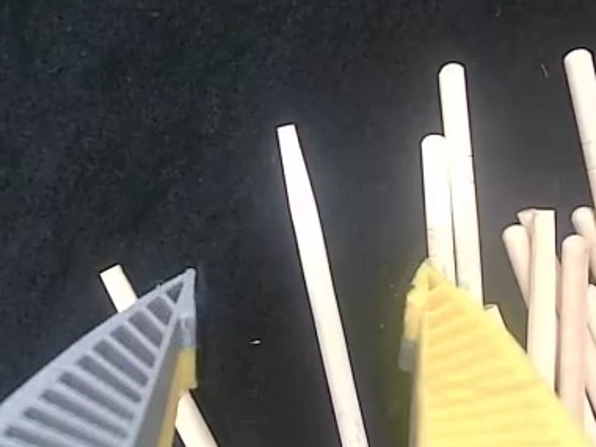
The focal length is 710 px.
Locate a single stick with one point.
Answer:
(x=330, y=341)
Please tell me the depth of point (x=342, y=116) as seen from the camera. Tell me briefly.
Answer:
It's 15.9 centimetres away.
